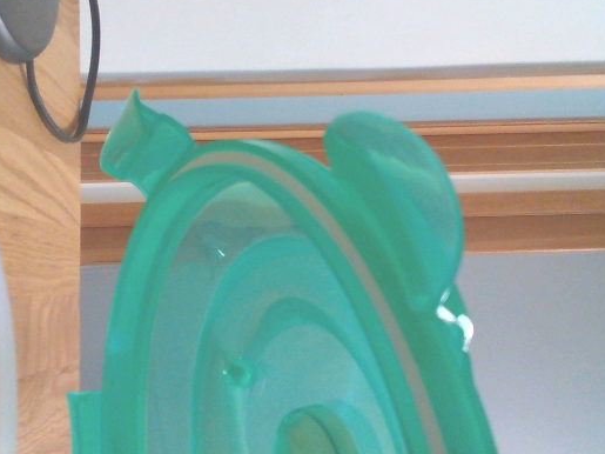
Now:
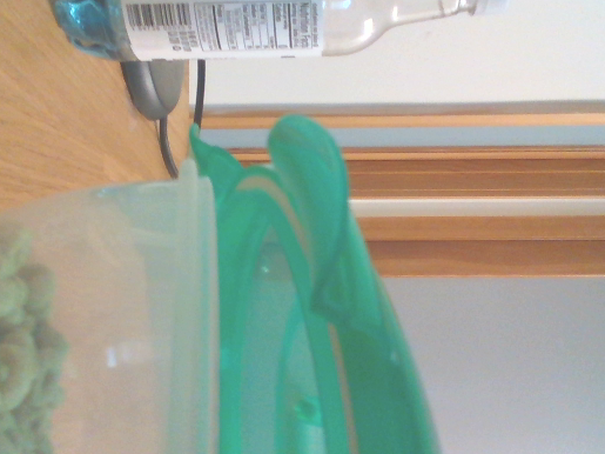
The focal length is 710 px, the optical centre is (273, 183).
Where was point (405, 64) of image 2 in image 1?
[327, 24]
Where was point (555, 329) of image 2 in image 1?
[500, 303]
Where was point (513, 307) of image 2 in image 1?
[460, 282]
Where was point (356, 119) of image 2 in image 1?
[282, 85]
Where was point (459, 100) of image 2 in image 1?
[386, 64]
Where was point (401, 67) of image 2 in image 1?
[323, 28]
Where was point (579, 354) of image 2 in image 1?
[524, 326]
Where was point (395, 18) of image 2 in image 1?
out of view
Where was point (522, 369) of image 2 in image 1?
[468, 343]
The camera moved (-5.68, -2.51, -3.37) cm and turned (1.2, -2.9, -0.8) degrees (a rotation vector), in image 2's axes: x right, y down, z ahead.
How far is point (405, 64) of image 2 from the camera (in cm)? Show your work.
Same point in image 1: (327, 24)
Lens distortion: small
With the camera's turn undone = (327, 24) rotated by (-1.2, 2.9, 0.8) degrees = (365, 40)
Disparity in x = 365 - 405 = -40 px
Pixels from centre = 365 - 273 = 92 px
Depth = (focal length × move right - pixels from centre × move ahead) / disparity = (710 × (-5.68) - 92 × (-3.37)) / (-40) = (-4032.8 - (-310.04)) / (-40) = -3722.76 / (-40) = 93.1 cm
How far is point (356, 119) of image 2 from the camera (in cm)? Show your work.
Same point in image 1: (282, 85)
Lens distortion: small
With the camera's turn undone = (282, 85) rotated by (-1.2, 2.9, 0.8) degrees = (319, 100)
Disparity in x = 319 - 356 = -37 px
Pixels from centre = 319 - 273 = 46 px
Depth = (focal length × move right - pixels from centre × move ahead) / disparity = (710 × (-5.68) - 46 × (-3.37)) / (-37) = (-4032.8 - (-155.02)) / (-37) = -3877.78 / (-37) = 104.8 cm
